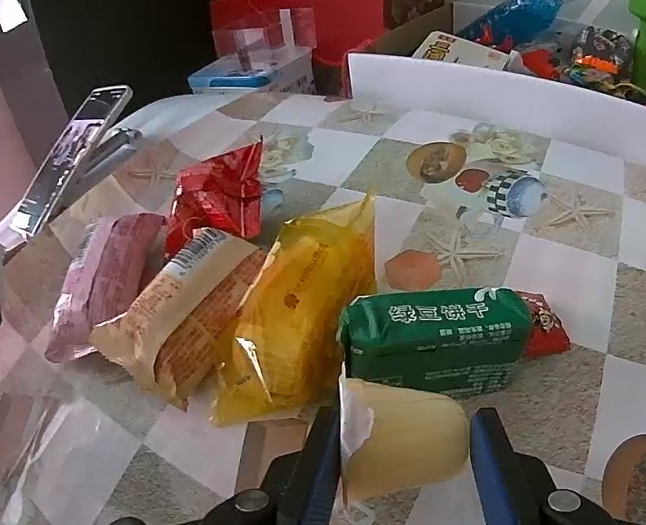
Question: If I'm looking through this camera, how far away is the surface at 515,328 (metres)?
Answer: 0.153 metres.

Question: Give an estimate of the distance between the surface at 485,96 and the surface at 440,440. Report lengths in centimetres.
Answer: 33.6 centimetres.

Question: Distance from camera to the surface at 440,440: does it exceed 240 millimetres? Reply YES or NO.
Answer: NO.

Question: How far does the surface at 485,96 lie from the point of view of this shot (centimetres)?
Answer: 35.1 centimetres.

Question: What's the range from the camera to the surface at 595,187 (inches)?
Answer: 10.0 inches.

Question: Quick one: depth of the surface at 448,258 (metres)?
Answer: 0.233 metres.

